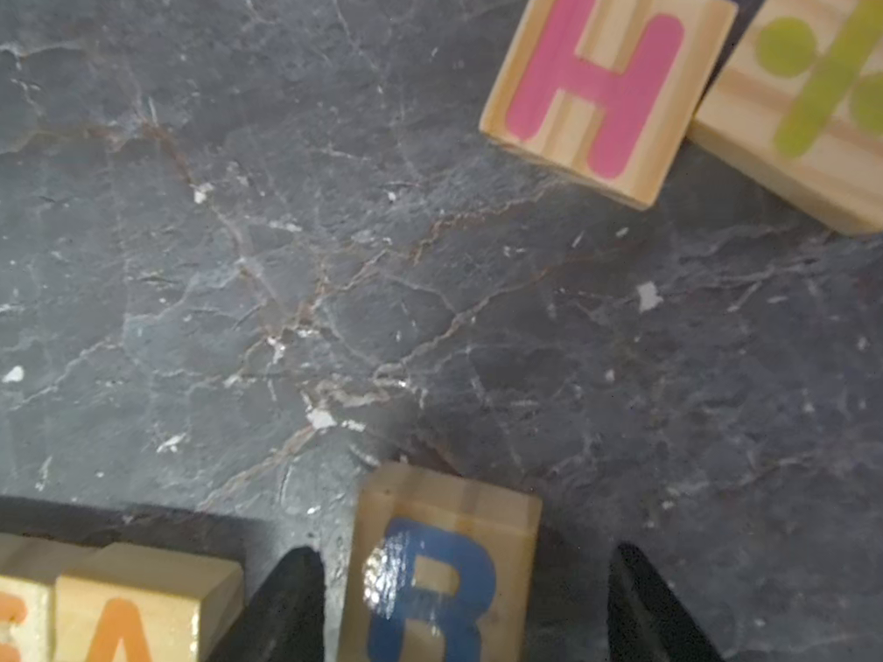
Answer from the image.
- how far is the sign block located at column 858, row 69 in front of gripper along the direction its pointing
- Approximately 2 cm.
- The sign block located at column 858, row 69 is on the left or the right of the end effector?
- Right.
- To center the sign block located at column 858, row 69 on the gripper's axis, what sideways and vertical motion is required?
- Right by 5 cm; up by 7 cm.
